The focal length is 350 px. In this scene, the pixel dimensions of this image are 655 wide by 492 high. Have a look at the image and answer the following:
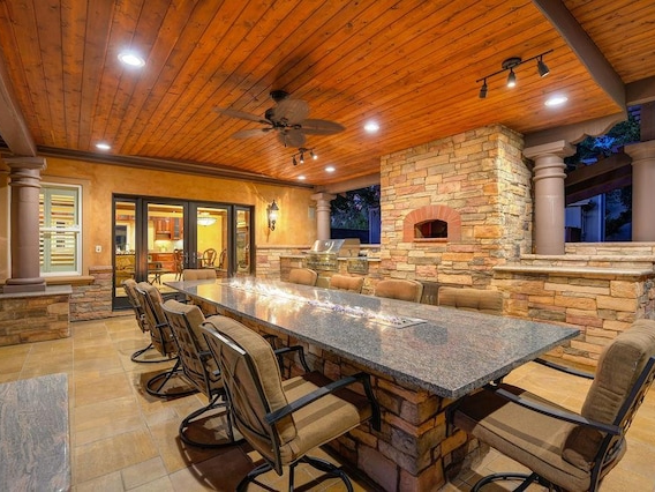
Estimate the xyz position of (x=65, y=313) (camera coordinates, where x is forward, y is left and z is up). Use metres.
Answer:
(4.67, 3.63, -0.93)

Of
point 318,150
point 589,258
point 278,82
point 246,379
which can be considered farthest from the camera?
point 318,150

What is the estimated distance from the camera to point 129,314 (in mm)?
5996

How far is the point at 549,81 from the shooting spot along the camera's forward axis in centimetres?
336

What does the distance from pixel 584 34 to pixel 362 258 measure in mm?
4105

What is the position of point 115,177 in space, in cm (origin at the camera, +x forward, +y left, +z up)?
(592, 370, 120)

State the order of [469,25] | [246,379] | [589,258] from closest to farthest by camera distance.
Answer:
[246,379] → [469,25] → [589,258]

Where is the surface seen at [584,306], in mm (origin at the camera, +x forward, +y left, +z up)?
(3680, -2669, -631)

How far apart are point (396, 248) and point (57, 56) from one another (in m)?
4.78

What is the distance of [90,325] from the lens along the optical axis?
5.34m

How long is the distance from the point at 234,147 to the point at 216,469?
4533 mm

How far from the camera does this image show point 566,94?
11.9 feet

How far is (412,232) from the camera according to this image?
217 inches

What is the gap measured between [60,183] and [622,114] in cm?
782

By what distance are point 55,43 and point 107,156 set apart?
11.5 ft

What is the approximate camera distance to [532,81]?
3.35 m

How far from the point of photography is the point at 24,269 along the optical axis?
4.64 meters

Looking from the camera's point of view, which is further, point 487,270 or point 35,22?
point 487,270

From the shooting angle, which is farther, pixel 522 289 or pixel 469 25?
pixel 522 289

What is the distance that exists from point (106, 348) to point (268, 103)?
3518 millimetres

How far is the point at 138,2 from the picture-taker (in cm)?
219

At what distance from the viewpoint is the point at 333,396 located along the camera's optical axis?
5.75 ft

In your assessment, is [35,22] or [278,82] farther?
[278,82]
